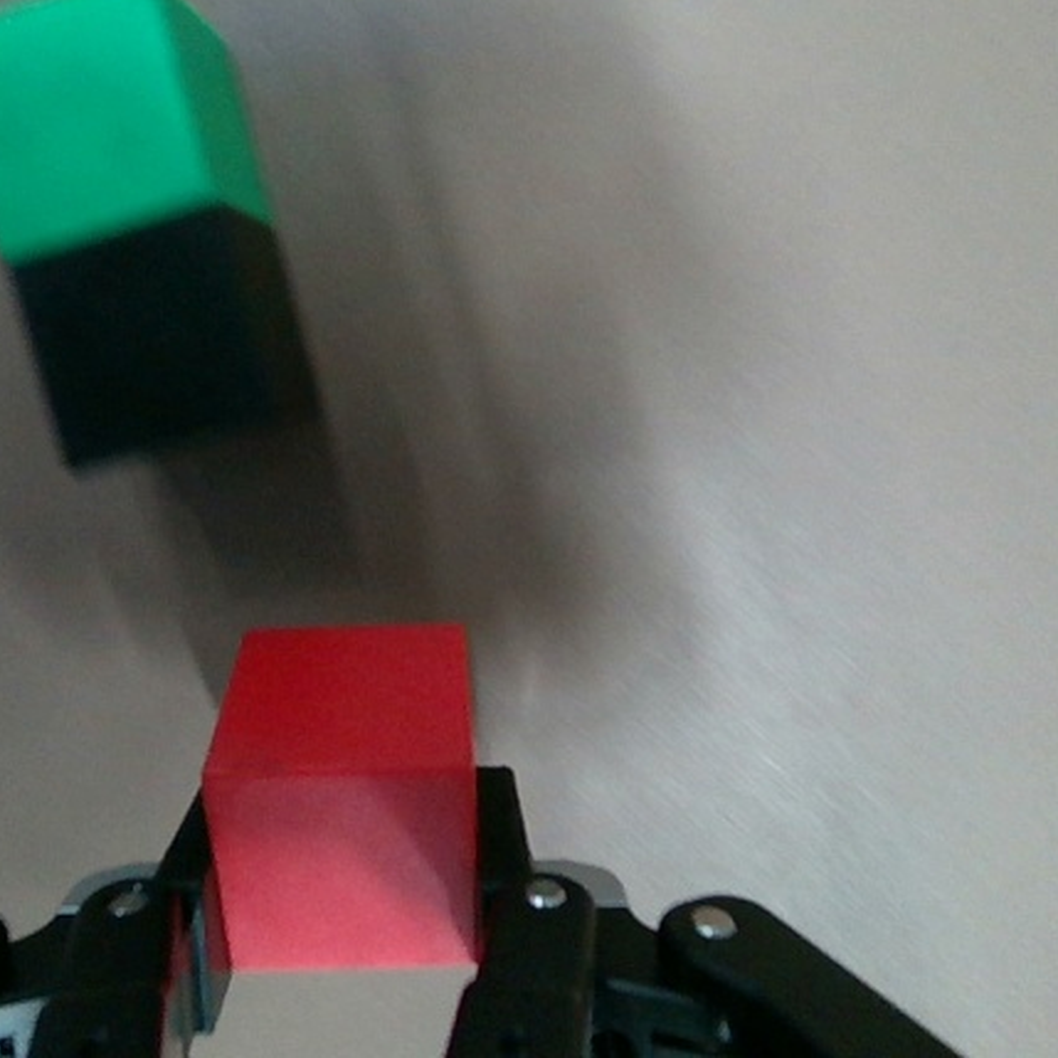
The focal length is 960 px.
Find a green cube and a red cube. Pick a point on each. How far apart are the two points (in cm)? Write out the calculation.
Green cube: pixel (97, 94), depth ≈ 12.9 cm
Red cube: pixel (344, 760), depth ≈ 12.8 cm
Difference across the image ≈ 9.6 cm
Depth difference = 12.9 - 12.8 = 0.1 cm
Total distance = √(difference across the image² + depth difference²) = √(9.6² + 0.1²) = 9.6 cm
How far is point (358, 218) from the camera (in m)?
0.171
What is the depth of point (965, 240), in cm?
16.1
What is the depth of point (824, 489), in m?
0.169
